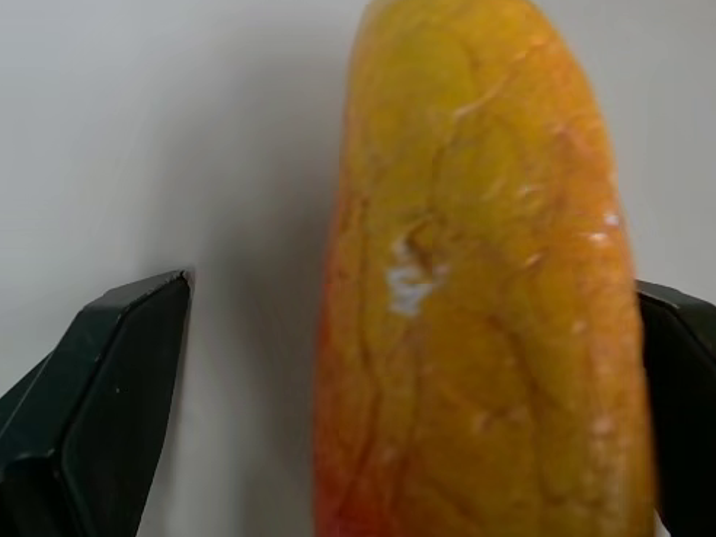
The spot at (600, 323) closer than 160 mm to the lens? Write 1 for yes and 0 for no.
1
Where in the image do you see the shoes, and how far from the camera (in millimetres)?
The camera can't see the shoes from here.
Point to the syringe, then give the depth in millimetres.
The camera can't see the syringe from here.
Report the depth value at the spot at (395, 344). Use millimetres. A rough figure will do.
~62 mm.
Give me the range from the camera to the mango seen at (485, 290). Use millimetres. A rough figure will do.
~63 mm.
